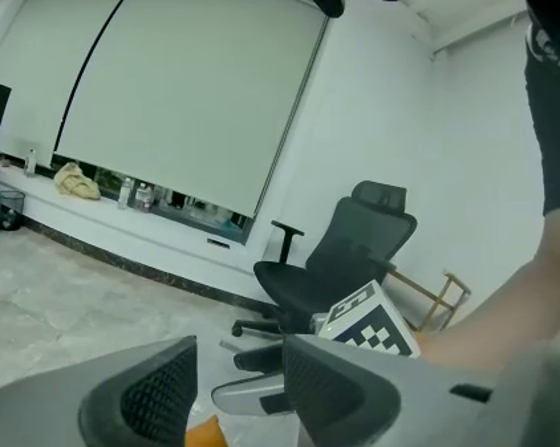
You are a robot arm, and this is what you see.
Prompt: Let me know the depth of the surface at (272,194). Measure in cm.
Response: Approximately 123.8 cm.

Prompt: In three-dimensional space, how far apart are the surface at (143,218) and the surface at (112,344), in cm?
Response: Around 86.4 cm.

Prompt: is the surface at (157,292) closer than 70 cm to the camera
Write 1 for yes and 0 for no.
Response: 0

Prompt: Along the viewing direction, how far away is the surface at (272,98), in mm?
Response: Looks like 1300 mm.

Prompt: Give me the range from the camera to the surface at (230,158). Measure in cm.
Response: 129.7 cm or so.

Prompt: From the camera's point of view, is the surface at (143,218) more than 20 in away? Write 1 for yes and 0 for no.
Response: 1

